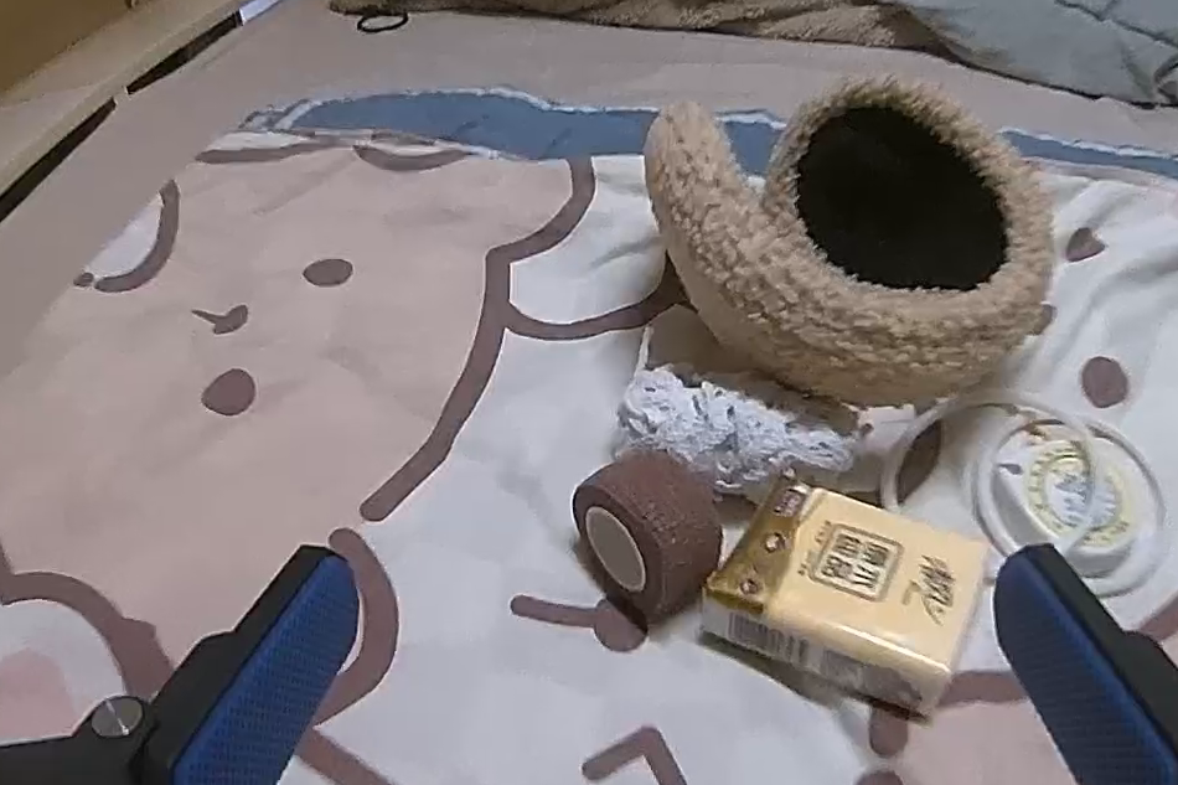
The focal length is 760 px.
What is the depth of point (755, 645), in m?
0.207
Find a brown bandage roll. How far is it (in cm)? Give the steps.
Pixel: (646, 517)
Edges: (620, 459), (688, 604)
Size in the image = √((688 - 620)² + (604 - 459)²) = 160 px
Real size ≈ 4.7 cm
Depth = focal length × real size / size in the image = 760 × 4.7 / 160 = 22.3 cm
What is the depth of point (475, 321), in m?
0.324
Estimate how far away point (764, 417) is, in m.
0.242
